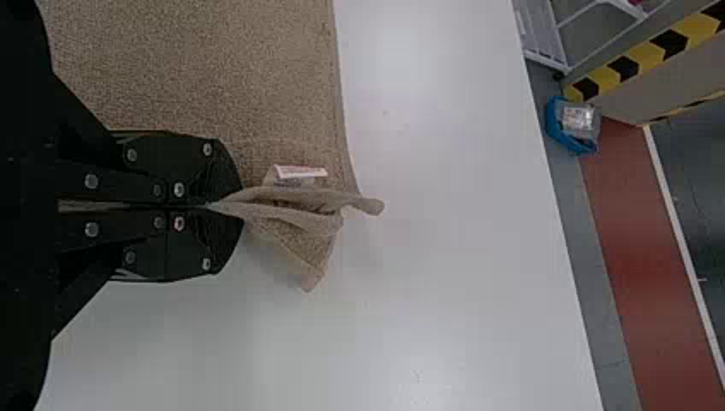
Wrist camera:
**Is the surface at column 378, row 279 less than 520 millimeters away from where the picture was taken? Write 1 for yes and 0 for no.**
1

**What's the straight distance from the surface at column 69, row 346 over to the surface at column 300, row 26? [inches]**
9.4 inches.

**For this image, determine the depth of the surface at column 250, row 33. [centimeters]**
25.1 centimeters.

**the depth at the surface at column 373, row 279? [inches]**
9.9 inches.

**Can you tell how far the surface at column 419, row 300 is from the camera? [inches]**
10.4 inches.

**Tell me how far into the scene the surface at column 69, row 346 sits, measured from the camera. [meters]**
0.172 meters.

